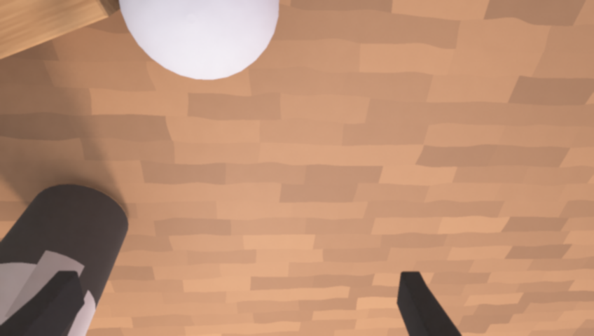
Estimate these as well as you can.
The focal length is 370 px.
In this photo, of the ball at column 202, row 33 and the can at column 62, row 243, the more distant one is the can.
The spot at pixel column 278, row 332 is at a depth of 313 mm.
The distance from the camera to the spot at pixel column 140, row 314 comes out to 283 mm.
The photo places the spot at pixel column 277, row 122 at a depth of 201 mm.
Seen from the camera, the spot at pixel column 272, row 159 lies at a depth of 214 mm.
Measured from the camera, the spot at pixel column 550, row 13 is 180 mm away.
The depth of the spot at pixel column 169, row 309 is 283 mm.
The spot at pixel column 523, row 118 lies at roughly 213 mm from the camera.
